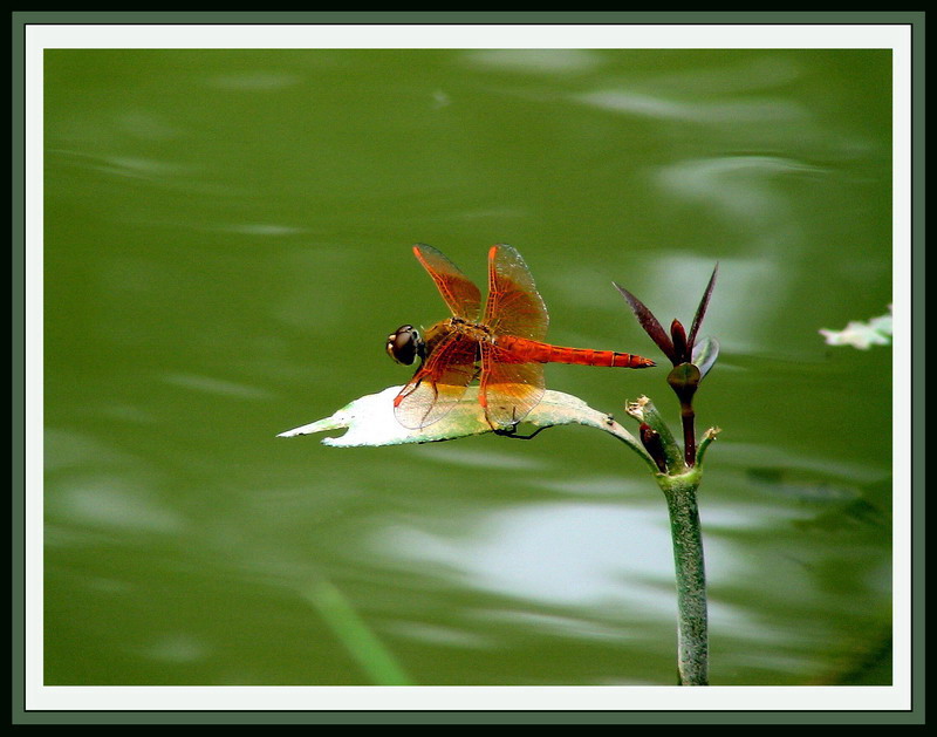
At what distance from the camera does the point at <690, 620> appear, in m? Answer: 0.170 m
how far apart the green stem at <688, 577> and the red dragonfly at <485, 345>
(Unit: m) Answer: 0.064 m
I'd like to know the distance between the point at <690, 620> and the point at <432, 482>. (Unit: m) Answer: 0.139 m
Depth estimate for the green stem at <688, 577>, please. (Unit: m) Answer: 0.170 m
